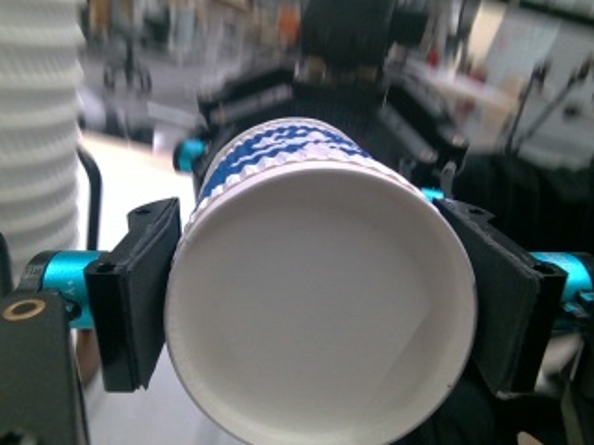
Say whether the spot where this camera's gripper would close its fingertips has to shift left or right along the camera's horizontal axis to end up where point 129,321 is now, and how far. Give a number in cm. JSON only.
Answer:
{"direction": "left", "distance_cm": 3.1}

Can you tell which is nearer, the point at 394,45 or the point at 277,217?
the point at 277,217

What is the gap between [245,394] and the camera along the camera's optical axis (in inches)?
3.13

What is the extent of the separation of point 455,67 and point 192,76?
187.6 centimetres

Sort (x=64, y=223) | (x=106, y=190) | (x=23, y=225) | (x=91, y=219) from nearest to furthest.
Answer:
(x=23, y=225), (x=64, y=223), (x=91, y=219), (x=106, y=190)

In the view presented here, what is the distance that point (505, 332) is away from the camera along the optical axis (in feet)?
0.23

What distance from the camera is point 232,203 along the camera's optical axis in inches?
2.79

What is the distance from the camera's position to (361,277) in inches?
2.99

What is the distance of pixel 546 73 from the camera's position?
8.053ft

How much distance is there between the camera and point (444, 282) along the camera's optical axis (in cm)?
7.7

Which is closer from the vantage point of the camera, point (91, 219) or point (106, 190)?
point (91, 219)

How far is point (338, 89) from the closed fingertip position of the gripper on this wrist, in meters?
0.11

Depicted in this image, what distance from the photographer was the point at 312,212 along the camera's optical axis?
0.07 meters

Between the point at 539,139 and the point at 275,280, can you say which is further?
the point at 539,139

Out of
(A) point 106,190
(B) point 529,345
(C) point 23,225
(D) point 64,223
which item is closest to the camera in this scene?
(B) point 529,345

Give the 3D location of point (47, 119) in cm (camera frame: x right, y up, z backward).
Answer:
(-9.7, 4.0, -14.9)

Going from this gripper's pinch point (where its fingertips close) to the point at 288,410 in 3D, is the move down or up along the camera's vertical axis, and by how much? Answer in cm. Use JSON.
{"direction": "down", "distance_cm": 3.1}

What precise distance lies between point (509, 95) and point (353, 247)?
3125 mm

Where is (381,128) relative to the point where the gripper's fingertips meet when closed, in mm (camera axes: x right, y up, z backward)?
(37, 51, -78)

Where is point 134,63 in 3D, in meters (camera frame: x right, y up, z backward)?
(-1.279, 1.249, -3.077)

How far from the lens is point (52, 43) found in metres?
0.14

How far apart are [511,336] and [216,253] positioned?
0.05 meters

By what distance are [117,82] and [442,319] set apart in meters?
3.37

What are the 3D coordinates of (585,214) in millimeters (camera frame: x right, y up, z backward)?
(232, 7, -339)

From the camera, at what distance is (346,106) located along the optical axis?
19.8 centimetres
